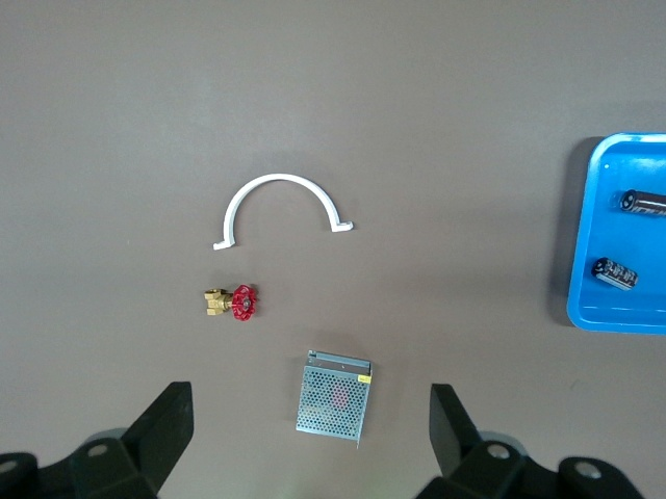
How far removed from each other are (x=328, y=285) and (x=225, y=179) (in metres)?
0.214

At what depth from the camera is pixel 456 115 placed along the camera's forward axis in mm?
536

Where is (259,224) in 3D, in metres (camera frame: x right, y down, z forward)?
(-0.112, -0.043, 0.587)

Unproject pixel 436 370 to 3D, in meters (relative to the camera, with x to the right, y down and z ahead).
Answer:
(0.152, 0.178, 0.612)

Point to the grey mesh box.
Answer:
(333, 399)

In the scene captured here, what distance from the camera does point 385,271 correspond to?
0.587 m

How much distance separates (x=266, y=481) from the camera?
677mm

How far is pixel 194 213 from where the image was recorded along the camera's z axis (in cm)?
59.1

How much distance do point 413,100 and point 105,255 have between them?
0.508m

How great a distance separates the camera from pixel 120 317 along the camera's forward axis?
635 millimetres

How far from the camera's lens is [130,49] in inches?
21.65

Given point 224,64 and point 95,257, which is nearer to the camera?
point 224,64

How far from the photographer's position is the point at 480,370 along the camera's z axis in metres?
0.607

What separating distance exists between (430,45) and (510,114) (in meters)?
0.139

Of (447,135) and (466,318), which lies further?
(466,318)

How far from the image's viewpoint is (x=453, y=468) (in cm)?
11.7

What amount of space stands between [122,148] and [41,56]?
162 millimetres

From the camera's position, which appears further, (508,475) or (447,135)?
(447,135)
